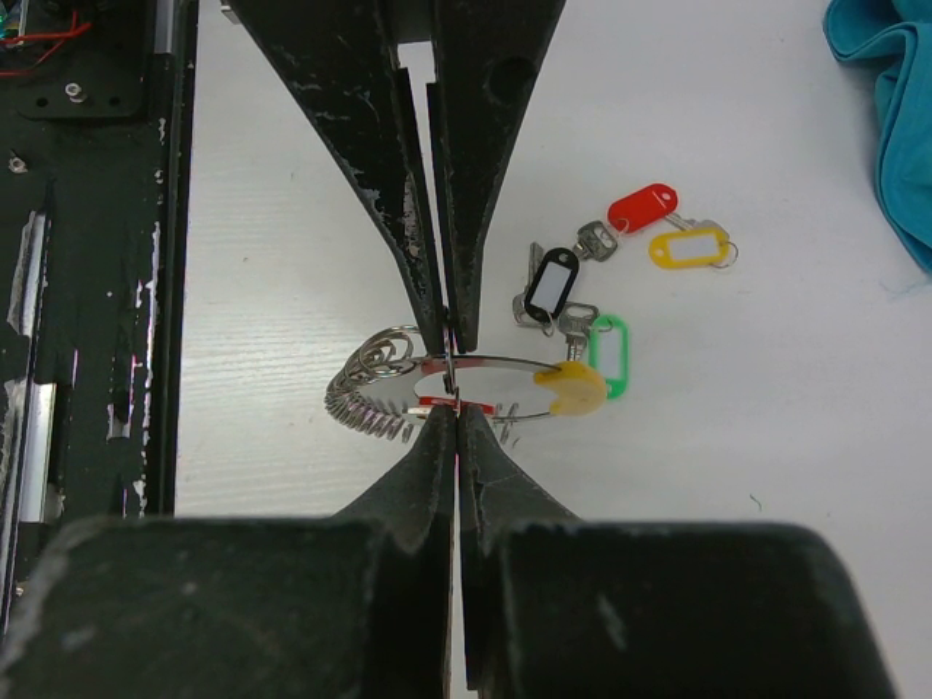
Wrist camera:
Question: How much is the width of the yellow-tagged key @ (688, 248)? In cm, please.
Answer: 2.3 cm.

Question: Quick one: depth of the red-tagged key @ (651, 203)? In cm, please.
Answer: 34.3 cm.

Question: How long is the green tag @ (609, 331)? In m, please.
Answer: 0.049 m.

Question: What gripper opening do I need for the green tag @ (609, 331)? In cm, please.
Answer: 2.3 cm.

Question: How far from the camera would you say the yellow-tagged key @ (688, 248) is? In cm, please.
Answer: 34.2 cm.

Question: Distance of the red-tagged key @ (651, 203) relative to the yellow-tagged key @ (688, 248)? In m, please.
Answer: 0.035 m.

